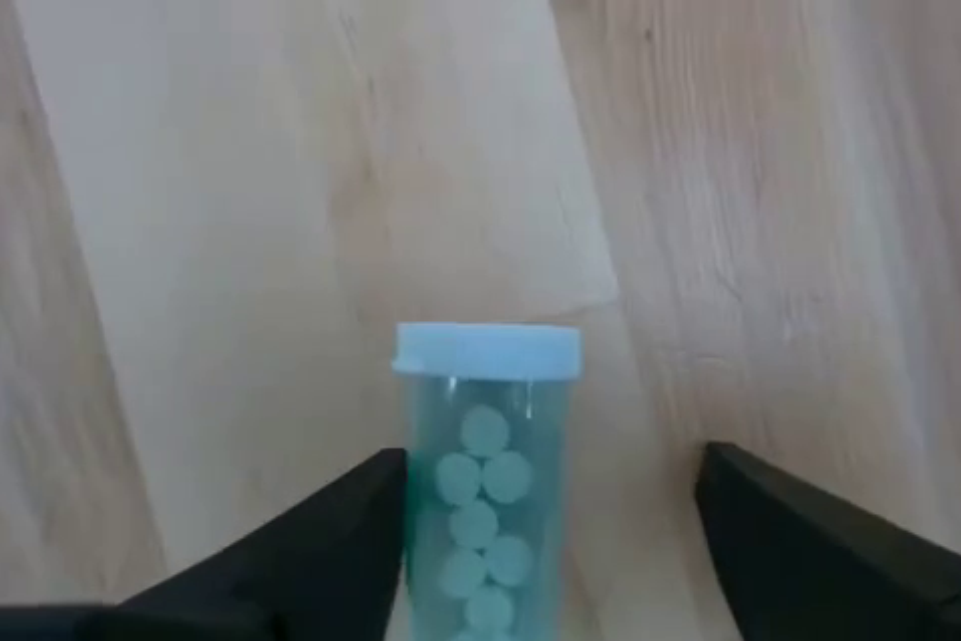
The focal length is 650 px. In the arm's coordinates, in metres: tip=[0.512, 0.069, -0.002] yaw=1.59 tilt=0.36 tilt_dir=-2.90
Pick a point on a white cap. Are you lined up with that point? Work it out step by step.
White cap: pixel (499, 352)
Going straight down, the gripper lands at: (560, 474)
Offset right in the image: about -0.009 m
Offset up in the image: about 0.019 m
Image right, in the arm's axes = (cos(yaw), sin(yaw)) = (cos(1.59), sin(1.59)) = (-0.019, 1.000)
Image up, in the arm's axes = (-sin(yaw), cos(yaw)) = (-1.000, -0.019)
Move = offset right * image right + offset up * image up = -0.009 * (-0.019, 1.000) + 0.019 * (-1.000, -0.019) = (-0.019, -0.009) m
Goal = tip + move = (0.512, 0.069) + (-0.019, -0.009) = (0.493, 0.060) m
Length of the move = sqrt((-0.019)^2 + (-0.009)^2) = 0.021 m
Lined up (within 0.02 m)? 0.021 >= 0.02, so no
